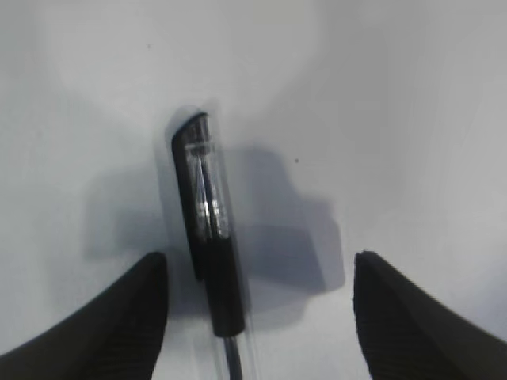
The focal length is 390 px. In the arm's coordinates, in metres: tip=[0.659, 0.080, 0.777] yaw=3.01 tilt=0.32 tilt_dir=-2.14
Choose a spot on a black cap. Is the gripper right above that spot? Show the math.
Black cap: at (207, 237)
Spot straight below the gripper: (259, 274)
Error right in the picture ≈ -0.016 m
Error up in the picture ≈ 0.014 m
Picture right, in the arm's axes = (cos(yaw), sin(yaw)) = (cos(3.01), sin(3.01)) = (-0.991, 0.131)
Picture up, in the arm's axes = (-sin(yaw), cos(yaw)) = (-0.131, -0.991)
Move = error right × picture right + error up × picture up = -0.016 × (-0.991, 0.131) + 0.014 × (-0.131, -0.991) = (0.014, -0.016) m
New position = tip + move = (0.659, 0.080) + (0.014, -0.016) = (0.673, 0.064) m
Distance to move = √(0.014² + (-0.016)²) = 0.021 m
Lined up (within 0.02 m)? 0.021 ≥ 0.02, so no
